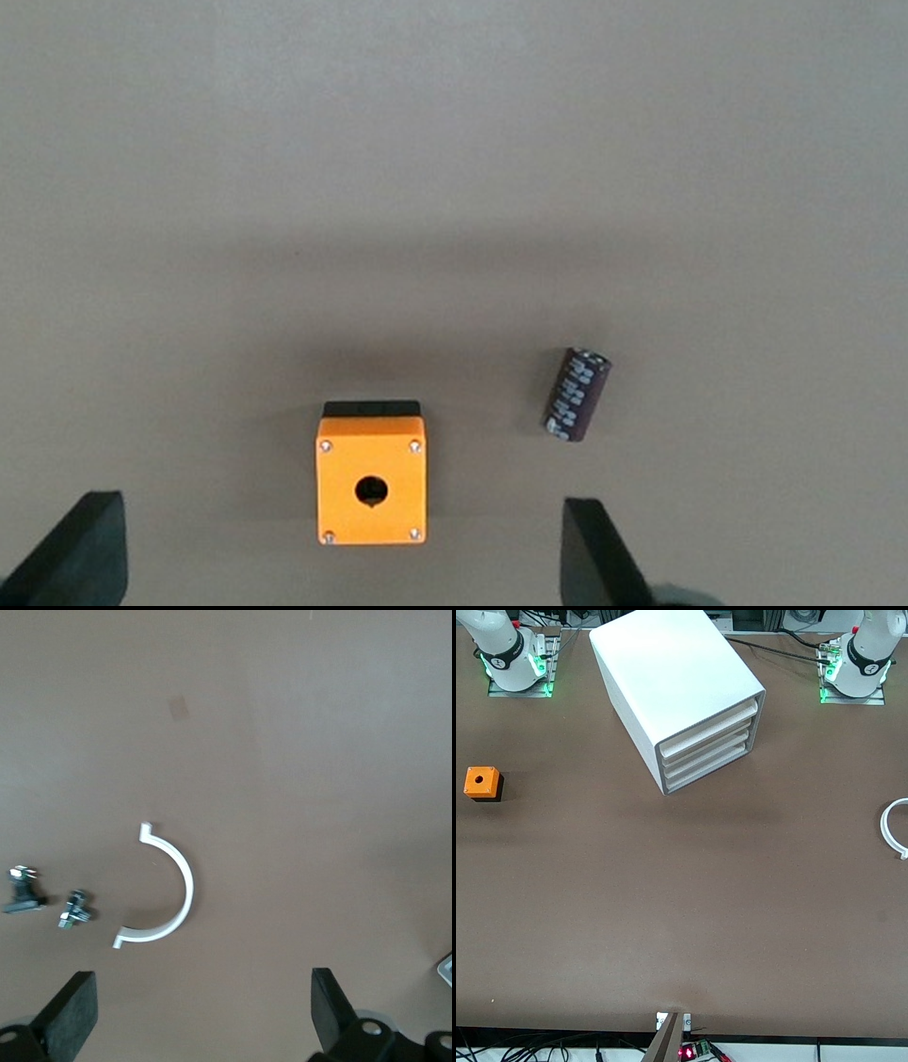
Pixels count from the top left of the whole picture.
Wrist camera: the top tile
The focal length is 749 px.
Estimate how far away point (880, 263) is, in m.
0.54
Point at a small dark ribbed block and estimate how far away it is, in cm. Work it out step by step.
Location: (579, 393)
Edge pixels: (559, 436), (591, 352)
Apparent size = √((591 − 559)² + (436 − 352)²) = 90 px
Physical size ≈ 6.4 cm
Distance = focal length × physical size / apparent size = 749 × 6.4 / 90 = 53.3 cm
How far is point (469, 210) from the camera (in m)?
0.52
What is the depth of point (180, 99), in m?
0.51
